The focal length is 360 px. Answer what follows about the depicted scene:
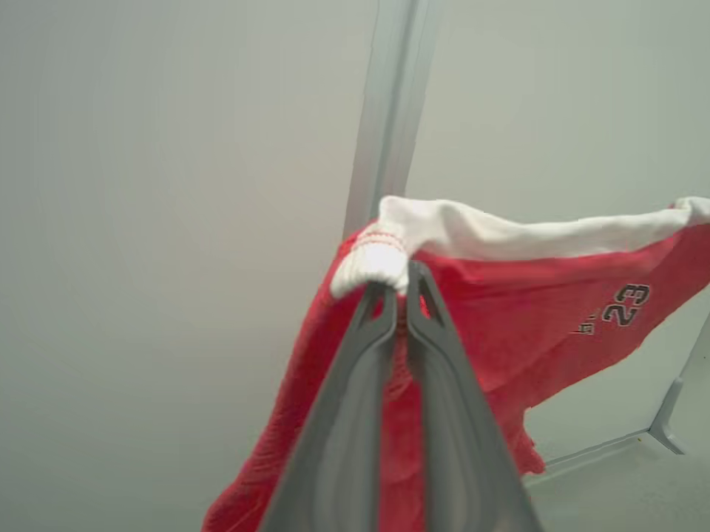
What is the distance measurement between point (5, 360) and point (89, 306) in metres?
0.076

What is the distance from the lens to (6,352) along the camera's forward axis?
0.301m

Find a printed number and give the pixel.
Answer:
(623, 312)

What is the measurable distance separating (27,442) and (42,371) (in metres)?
0.079

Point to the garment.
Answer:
(506,317)

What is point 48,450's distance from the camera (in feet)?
1.150

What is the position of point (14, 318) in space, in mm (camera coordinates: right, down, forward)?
(-266, 41, 294)

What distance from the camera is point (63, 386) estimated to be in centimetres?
33.4

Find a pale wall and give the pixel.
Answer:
[101, 221]

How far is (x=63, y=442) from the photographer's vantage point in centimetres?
35.6

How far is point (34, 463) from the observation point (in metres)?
0.349

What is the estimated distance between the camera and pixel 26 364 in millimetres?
312

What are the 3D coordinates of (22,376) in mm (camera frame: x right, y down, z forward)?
(-278, 93, 315)

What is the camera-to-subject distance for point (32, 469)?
0.350 metres

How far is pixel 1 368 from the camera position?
304 mm
